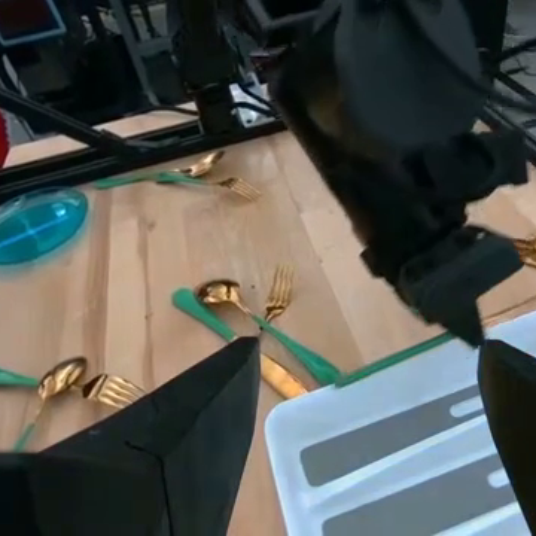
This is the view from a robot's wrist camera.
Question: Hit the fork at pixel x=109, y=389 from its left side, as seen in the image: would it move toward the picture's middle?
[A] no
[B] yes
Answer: B

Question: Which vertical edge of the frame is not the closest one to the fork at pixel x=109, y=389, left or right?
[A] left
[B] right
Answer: B

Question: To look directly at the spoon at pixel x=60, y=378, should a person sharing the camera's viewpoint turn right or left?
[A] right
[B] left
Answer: B

